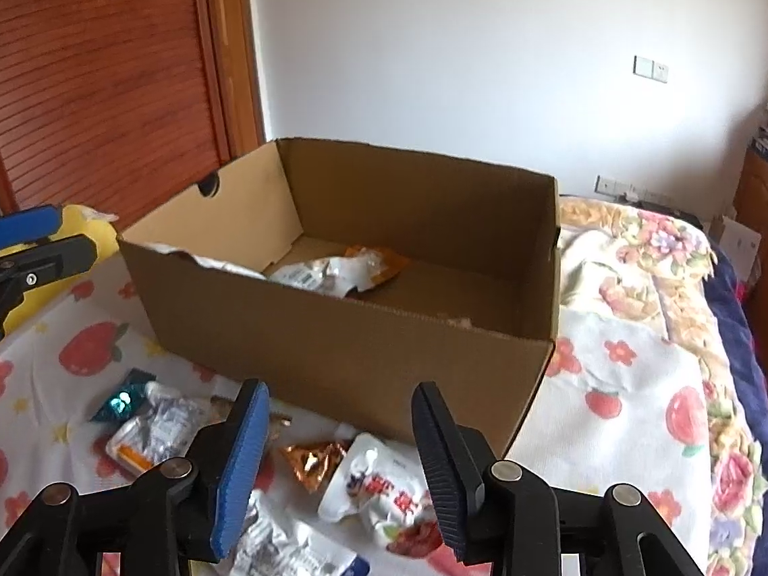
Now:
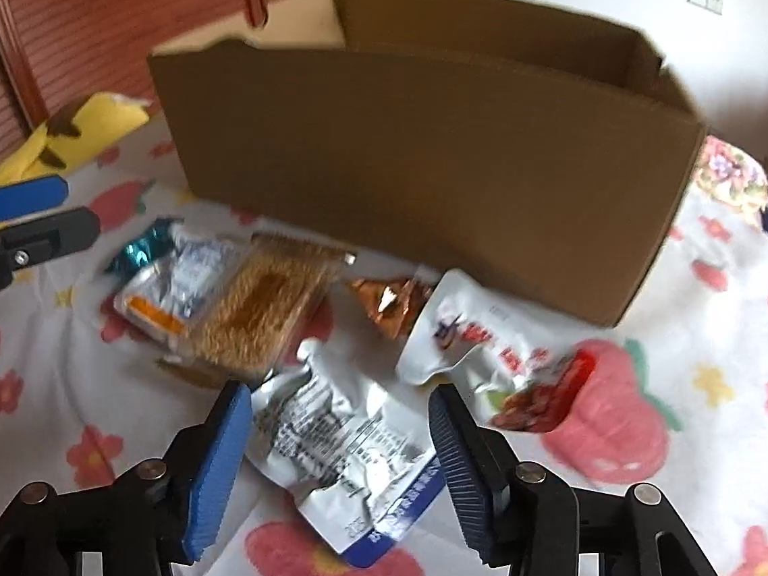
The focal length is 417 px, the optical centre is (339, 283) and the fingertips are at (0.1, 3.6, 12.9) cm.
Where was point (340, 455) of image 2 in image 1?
[279, 572]
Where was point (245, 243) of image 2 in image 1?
[206, 403]
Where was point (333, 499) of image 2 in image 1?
out of view
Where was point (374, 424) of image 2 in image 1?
[302, 550]
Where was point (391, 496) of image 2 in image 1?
out of view
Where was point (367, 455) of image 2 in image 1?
[297, 571]
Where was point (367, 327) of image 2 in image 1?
[295, 483]
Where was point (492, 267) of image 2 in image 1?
[395, 430]
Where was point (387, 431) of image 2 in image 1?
[311, 554]
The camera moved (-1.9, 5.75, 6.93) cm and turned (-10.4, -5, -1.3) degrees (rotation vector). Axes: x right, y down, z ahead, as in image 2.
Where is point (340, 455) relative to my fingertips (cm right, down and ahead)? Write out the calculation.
Match in image 1: (279, 572)
Lens distortion: too large to triangulate
Depth ~ 14.5 cm
Right of the camera ~ 0.1 cm
Down from the camera ~ 6.4 cm
From the fingertips = (right, down, depth) - fingertips = (0.1, 6.4, 14.5) - (0.1, 3.6, 12.9) = (0.0, 2.8, 1.6) cm
Would closing now pinch that exact spot? no
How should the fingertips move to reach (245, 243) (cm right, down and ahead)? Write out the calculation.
Match in image 1: (206, 403)
Lens distortion: too large to triangulate
Depth ~ 24.9 cm
Right of the camera = (x - centre x) * depth / focal length = (245 - 339) * 24.9 / 417 = -5.6 cm
Down from the camera = (y - centre y) * depth / focal length = (243 - 283) * 24.9 / 417 = -2.4 cm
From the fingertips = (right, down, depth) - fingertips = (-5.6, -2.4, 24.9) - (0.1, 3.6, 12.9) = (-5.7, -6.0, 12.0) cm
Would closing now pinch that exact spot? no
